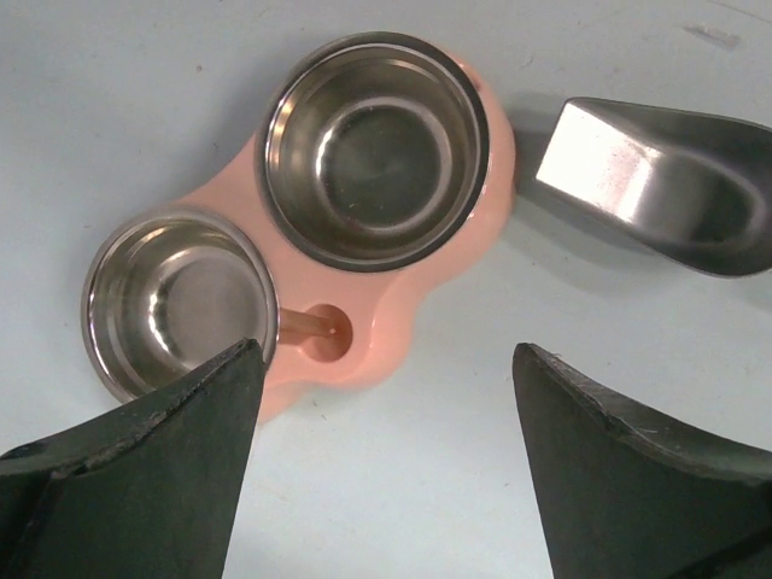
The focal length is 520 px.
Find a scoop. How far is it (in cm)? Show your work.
Location: (694, 180)
Edges: (709, 274), (736, 120)
Size in the image = sqrt((736 - 709)^2 + (274 - 120)^2) = 156 px
True size: about 8.2 cm
Depth = focal length * true size / size in the image = 520 * 8.2 / 156 = 27.3 cm
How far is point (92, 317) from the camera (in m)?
0.326
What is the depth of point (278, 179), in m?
0.305
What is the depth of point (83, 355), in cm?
39.0
